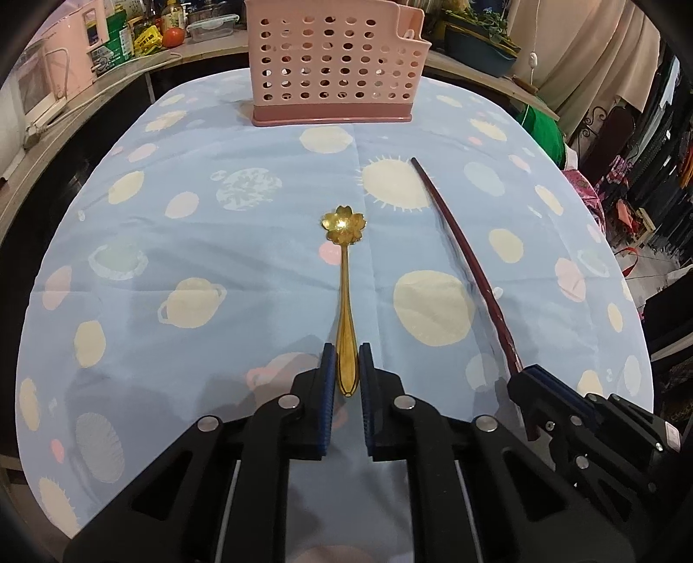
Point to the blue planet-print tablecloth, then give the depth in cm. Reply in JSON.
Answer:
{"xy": [217, 260], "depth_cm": 15.4}

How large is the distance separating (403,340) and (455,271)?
64 mm

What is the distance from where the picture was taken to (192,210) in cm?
17.1

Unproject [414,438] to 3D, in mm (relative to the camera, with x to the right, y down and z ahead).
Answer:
(19, 43, 63)

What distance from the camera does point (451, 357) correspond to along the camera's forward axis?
140mm

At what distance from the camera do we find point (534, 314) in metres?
0.159

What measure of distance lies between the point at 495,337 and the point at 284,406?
13.6 centimetres

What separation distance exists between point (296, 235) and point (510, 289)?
156 millimetres

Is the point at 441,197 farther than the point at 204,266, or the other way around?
the point at 441,197

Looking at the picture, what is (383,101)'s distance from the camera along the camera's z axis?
24.1cm

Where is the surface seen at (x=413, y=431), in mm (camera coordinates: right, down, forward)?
(19, 43, 66)

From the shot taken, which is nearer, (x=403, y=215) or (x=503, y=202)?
(x=403, y=215)

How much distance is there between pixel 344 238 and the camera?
0.561 feet

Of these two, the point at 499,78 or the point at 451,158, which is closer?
the point at 451,158

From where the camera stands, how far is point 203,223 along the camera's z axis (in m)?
0.166

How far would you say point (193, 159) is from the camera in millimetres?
201

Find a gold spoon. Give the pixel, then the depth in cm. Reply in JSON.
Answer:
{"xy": [345, 286], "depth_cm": 15.5}

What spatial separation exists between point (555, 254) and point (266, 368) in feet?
0.829

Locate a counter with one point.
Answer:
[97,103]

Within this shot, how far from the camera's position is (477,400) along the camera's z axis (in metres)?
0.128

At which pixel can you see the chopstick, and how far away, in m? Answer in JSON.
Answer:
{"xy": [468, 260], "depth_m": 0.170}
